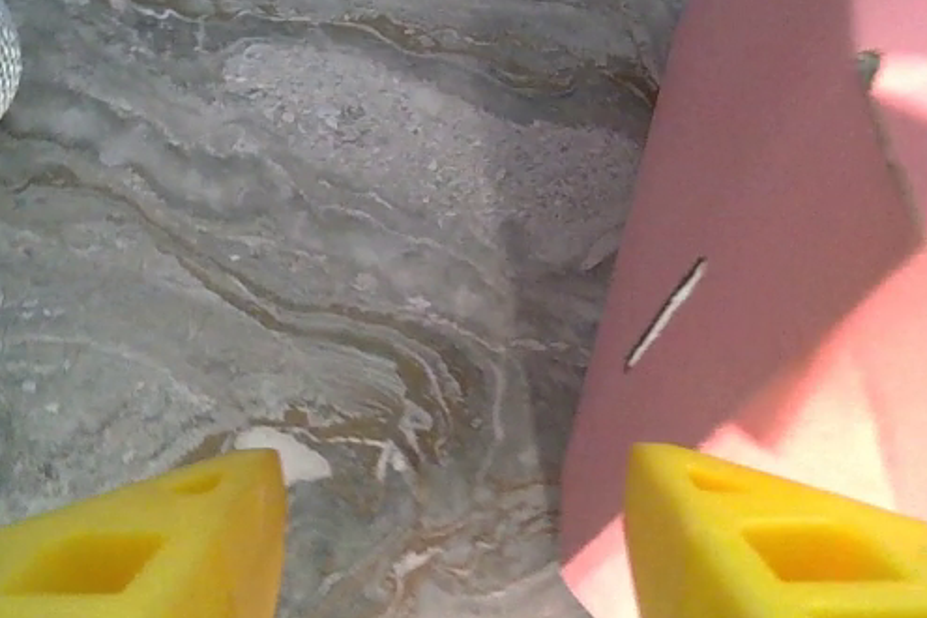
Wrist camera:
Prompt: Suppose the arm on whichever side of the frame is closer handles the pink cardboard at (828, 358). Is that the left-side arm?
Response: no

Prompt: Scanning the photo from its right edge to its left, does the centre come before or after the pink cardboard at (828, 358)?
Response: after

